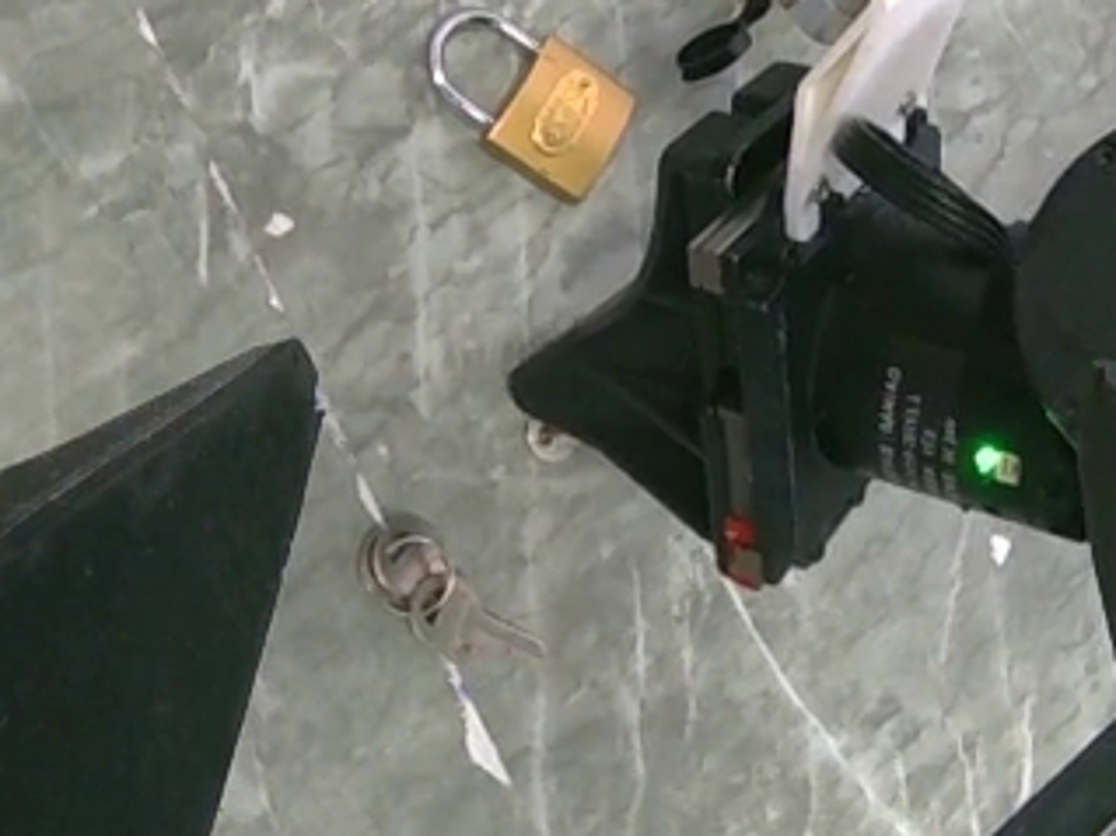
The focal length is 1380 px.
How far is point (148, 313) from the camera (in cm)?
31.9
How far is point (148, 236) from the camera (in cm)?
32.2
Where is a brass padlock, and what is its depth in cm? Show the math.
Pixel: (561, 127)
Endpoints: (432, 33), (612, 153)
Apparent size = sqrt((612 - 432)**2 + (153 - 33)**2) = 216 px
Physical size ~ 5.8 cm
Depth = focal length * physical size / apparent size = 1380 * 5.8 / 216 = 37.1 cm
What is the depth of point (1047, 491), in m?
0.252
